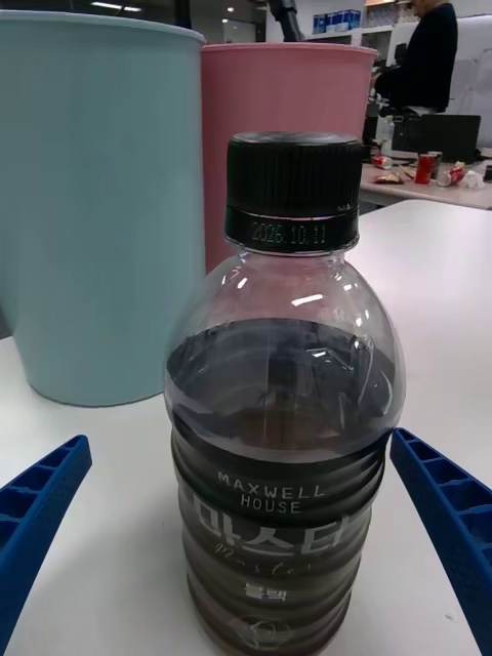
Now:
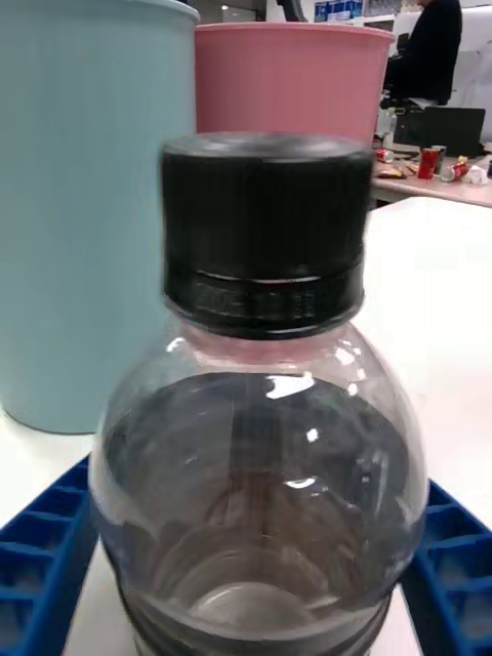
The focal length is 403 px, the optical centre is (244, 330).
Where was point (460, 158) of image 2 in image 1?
[457, 163]
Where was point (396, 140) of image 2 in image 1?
[394, 148]
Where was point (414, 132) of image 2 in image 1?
[412, 139]
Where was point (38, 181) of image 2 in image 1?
[72, 181]
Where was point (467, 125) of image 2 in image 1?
[463, 131]
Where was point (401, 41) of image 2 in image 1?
[398, 51]
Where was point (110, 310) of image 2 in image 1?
[129, 294]
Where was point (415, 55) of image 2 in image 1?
[412, 65]
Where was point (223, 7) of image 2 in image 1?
[224, 20]
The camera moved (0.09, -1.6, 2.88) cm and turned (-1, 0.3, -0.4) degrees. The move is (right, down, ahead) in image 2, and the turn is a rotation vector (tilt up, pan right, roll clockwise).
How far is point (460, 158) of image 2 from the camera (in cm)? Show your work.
In image 1: (457, 163)
Lens distortion: small
Corrected for the turn = (457, 163) rotated by (1, -0.3, 0.4) degrees = (457, 157)
Shift in x = 457 − 460 = -3 px, too small to triangulate
Estimated depth ≈ 183.0 cm
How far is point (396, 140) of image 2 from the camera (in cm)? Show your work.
In image 1: (394, 148)
Lens distortion: small
Corrected for the turn = (394, 148) rotated by (1, -0.3, 0.4) degrees = (394, 141)
Shift in x = 394 − 396 = -2 px, too small to triangulate
Estimated depth ≈ 253.8 cm
